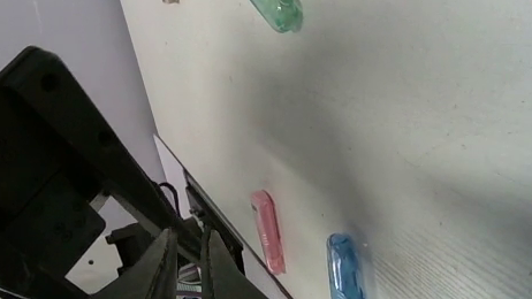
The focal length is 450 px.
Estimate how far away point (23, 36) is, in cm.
74.4
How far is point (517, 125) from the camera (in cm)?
14.2
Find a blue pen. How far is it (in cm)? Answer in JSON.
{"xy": [347, 296], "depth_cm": 28.2}
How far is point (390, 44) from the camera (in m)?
0.183
